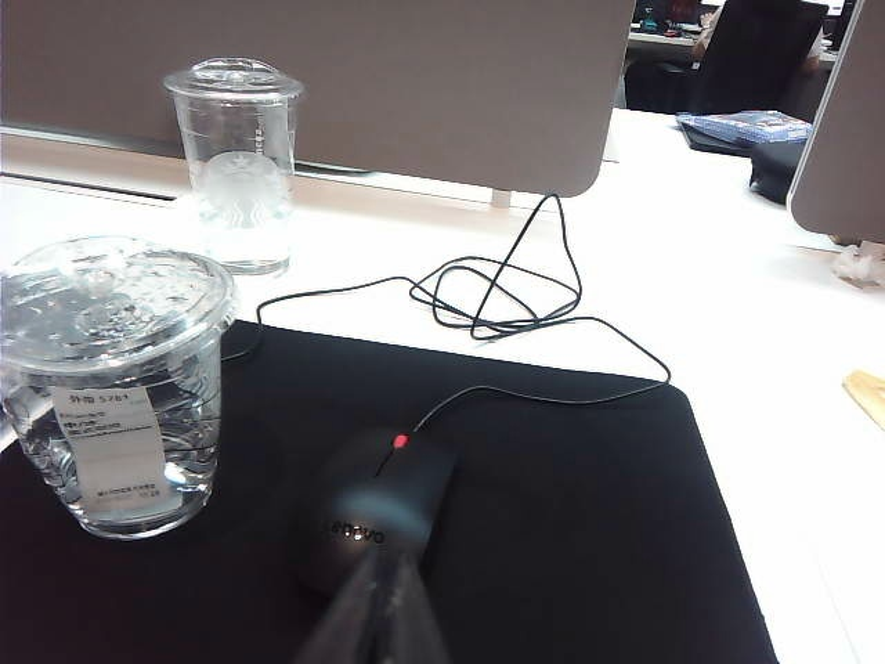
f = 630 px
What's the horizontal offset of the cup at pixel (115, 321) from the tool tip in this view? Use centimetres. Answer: About 11.4 cm to the left, I think.
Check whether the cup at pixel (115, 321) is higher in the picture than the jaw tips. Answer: Yep.
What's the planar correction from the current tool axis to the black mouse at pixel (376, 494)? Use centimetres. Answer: The gripper should go 2.5 cm to the left and 11.9 cm down.
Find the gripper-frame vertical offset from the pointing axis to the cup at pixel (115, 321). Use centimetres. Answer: For the arm to point straight at the cup at pixel (115, 321), its up/down shift in the gripper frame is 3.4 cm down.
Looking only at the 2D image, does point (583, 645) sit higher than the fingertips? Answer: Nope.
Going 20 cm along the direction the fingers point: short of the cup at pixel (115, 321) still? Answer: nope
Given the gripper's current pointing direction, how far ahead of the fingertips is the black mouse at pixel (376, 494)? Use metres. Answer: 0.130 m from the fingertips.
